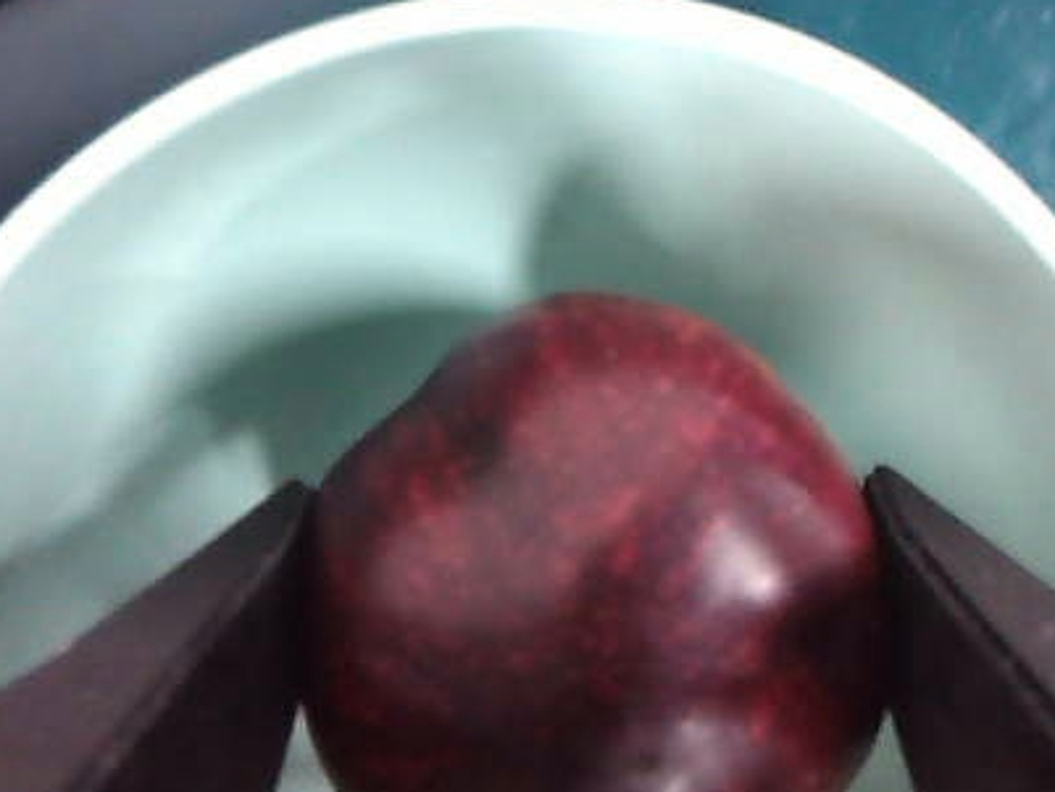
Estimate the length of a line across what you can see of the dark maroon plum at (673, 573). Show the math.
Physical size ≈ 5.0 cm
Edge pixels: (311, 573), (877, 573)
Size in the image = 877 − 311 = 566 px
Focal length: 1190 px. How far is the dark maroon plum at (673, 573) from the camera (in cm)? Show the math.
Distance = focal length × physical size / size in the image = 1190 × 5.0 / 566 = 10.5 cm
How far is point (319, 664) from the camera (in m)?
0.104
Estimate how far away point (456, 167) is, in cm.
13.6
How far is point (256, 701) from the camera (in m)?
0.099
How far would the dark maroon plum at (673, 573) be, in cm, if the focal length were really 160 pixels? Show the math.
Distance = focal length × physical size / size in the image = 160 × 5.0 / 566 = 1.4 cm
